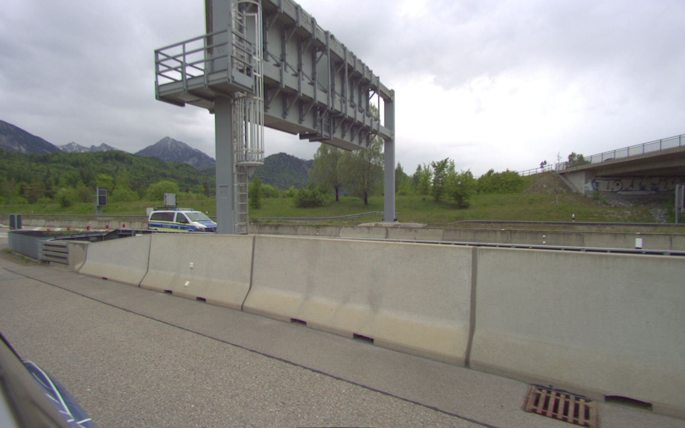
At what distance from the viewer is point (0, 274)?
10045 millimetres

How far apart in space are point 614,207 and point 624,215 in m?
7.17

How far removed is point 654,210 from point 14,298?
2048 inches

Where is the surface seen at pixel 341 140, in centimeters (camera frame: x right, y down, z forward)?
(21, -361, 1828)

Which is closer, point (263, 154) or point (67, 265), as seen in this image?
point (263, 154)

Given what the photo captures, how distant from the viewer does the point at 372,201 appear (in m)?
58.3

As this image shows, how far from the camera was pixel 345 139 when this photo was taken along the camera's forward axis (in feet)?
61.6

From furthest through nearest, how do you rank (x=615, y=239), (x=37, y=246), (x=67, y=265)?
(x=615, y=239) → (x=37, y=246) → (x=67, y=265)

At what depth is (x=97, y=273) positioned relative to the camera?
29.3ft

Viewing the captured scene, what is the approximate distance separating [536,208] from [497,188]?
53.1 feet

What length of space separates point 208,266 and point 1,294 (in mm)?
4524

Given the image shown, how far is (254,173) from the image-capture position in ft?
34.5

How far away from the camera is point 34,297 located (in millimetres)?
6735

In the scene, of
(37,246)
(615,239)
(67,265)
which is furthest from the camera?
(615,239)

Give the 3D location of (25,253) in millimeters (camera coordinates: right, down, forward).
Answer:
(-12920, 1615, 14733)

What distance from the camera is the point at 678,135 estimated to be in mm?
35645

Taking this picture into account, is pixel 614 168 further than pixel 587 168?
No

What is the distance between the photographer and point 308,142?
17.3 m

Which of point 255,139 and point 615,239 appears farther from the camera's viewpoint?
point 615,239

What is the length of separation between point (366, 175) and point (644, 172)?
3856cm

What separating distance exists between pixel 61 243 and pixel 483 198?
53.6m

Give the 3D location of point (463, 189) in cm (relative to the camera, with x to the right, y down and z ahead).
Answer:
(1759, -310, 4963)

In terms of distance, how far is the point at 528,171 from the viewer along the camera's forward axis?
68.3 meters
